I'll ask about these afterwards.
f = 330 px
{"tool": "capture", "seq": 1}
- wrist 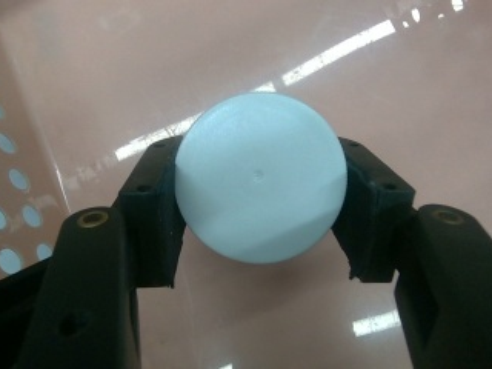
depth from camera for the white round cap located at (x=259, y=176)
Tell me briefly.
Approximately 7.1 cm.
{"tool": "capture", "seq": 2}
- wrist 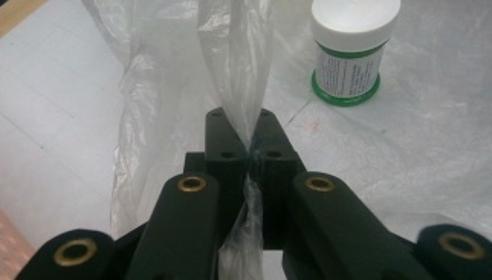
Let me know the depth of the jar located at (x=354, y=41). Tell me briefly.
Somewhere near 15.9 cm.
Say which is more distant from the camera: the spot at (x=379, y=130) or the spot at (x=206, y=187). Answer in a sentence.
The spot at (x=379, y=130) sits farther back.
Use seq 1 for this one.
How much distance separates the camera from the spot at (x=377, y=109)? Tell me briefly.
12.9 cm from the camera.
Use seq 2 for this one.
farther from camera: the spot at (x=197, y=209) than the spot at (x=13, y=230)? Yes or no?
no
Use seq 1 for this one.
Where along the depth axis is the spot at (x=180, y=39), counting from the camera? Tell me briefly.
13.9 cm.
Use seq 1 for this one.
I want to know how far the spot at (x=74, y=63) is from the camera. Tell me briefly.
14.3 cm or so.
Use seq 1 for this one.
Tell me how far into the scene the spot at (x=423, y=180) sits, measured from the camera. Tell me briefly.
Looks like 12.5 cm.
